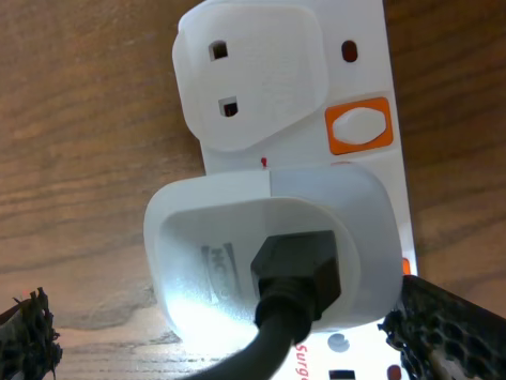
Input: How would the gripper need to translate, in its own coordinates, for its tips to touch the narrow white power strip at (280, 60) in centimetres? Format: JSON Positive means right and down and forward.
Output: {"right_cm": 2.3, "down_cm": -6.3, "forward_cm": 4.5}
